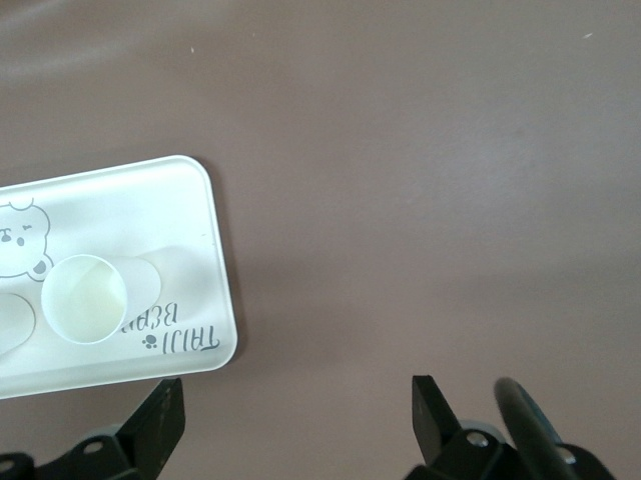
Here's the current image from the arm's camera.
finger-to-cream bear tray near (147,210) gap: 298 mm
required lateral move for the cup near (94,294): left
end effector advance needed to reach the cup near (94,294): 208 mm
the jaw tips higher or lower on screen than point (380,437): higher
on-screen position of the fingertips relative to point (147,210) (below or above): below
